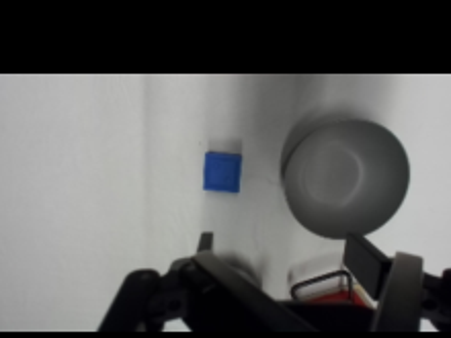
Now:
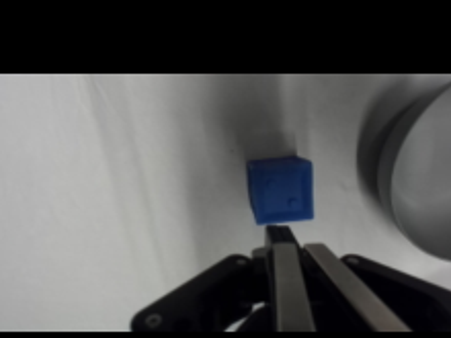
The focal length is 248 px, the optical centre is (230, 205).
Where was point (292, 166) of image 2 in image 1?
[229, 157]
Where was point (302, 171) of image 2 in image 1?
[235, 161]
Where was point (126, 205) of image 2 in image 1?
[124, 166]
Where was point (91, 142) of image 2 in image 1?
[110, 120]
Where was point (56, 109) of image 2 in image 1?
[93, 95]
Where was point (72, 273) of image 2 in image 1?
[78, 206]
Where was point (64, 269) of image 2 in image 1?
[73, 202]
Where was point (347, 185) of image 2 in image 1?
[271, 180]
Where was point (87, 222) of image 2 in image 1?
[96, 172]
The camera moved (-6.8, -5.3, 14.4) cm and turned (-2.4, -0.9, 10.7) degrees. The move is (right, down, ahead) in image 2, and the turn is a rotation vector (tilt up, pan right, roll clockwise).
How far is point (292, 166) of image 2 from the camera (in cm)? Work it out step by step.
Match in image 1: (229, 157)
Lens distortion: small
Corrected for the turn = (229, 157) rotated by (2.4, 0.9, -10.7) degrees = (223, 147)
Shift in x = 223 − 292 = -69 px
Pixels from centre = 223 − 230 = -7 px
Depth = (focal length × move right − pixels from centre × move ahead) ÷ shift = (248 × (-6.8) − (-7) × 14.4) ÷ (-69) = (-1686.4 − (-100.8)) ÷ (-69) = -1585.6 ÷ (-69) = 23.0 cm
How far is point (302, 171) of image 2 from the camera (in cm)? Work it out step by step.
Match in image 1: (235, 161)
Lens distortion: small
Corrected for the turn = (235, 161) rotated by (2.4, 0.9, -10.7) degrees = (230, 150)
Shift in x = 230 − 302 = -72 px
Pixels from centre = 230 − 230 = 0 px
Depth = (focal length × move right − pixels from centre × move ahead) ÷ shift = (248 × (-6.8) − 0 × 14.4) ÷ (-72) = (-1686.4 − 0) ÷ (-72) = -1686.4 ÷ (-72) = 23.4 cm
